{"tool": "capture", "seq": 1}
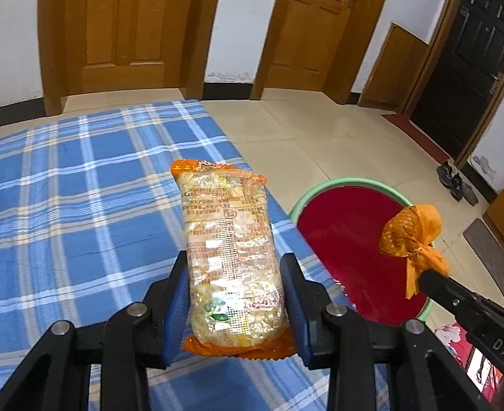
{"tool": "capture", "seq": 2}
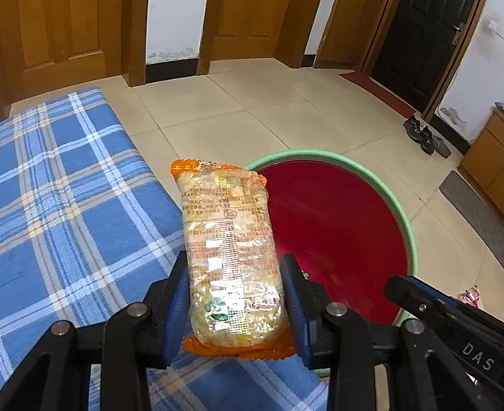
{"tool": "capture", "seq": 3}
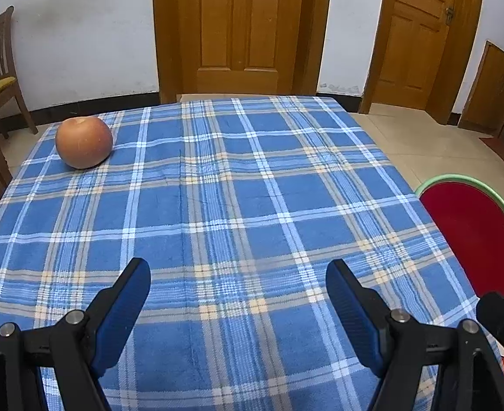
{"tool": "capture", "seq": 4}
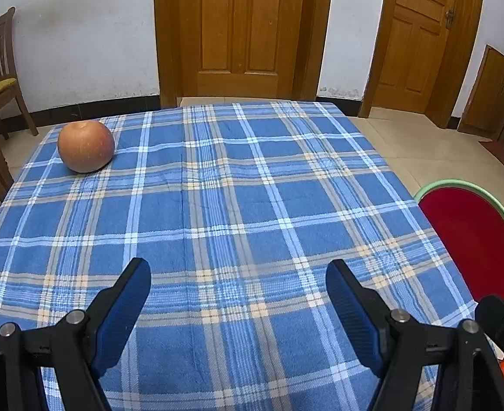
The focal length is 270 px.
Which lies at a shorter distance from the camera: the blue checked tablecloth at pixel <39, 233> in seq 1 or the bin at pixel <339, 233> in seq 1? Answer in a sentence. The blue checked tablecloth at pixel <39, 233> in seq 1 and the bin at pixel <339, 233> in seq 1 differ in depth, and the closer of them is the blue checked tablecloth.
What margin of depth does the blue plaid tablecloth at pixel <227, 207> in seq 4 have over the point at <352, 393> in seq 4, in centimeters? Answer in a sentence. From the viewpoint, the blue plaid tablecloth at pixel <227, 207> in seq 4 is farther than the point at <352, 393> in seq 4 by approximately 12.4 centimeters.
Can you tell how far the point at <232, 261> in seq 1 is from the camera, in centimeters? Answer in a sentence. The depth of the point at <232, 261> in seq 1 is 10.8 centimeters.
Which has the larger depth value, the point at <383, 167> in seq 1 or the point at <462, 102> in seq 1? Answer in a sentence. Out of the point at <383, 167> in seq 1 and the point at <462, 102> in seq 1, the one further from the camera is the point at <462, 102> in seq 1.
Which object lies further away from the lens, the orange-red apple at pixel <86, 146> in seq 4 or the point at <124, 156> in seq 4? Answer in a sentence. Seen from the camera, of the orange-red apple at pixel <86, 146> in seq 4 and the point at <124, 156> in seq 4 the further one is the point at <124, 156> in seq 4.
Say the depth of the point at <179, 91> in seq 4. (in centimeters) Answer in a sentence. Along the camera's viewing axis, the point at <179, 91> in seq 4 is 164.0 centimeters out.
